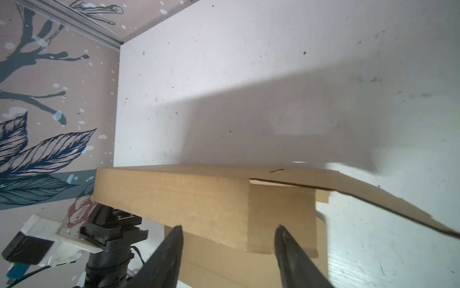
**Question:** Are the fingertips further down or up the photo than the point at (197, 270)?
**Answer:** In the photo, the fingertips appear further up.

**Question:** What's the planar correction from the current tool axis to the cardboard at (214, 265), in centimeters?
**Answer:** It's 2.7 cm to the left and 27.2 cm down.

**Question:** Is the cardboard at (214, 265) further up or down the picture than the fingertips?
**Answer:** In the picture, the cardboard at (214, 265) appears further down.

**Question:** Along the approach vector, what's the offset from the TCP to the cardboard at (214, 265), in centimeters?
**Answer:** The cardboard at (214, 265): 12.7 cm.

